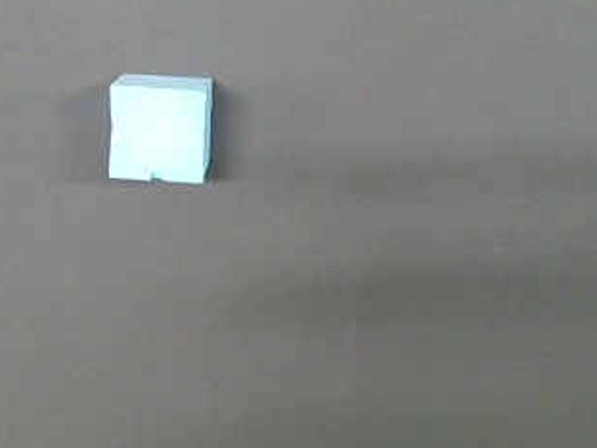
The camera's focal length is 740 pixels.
[request] depth from camera for the blue block
[reply] 469mm
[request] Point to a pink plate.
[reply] Not in frame
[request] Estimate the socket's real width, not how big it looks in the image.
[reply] Can't see any socket
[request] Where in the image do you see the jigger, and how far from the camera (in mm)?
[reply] Not in view
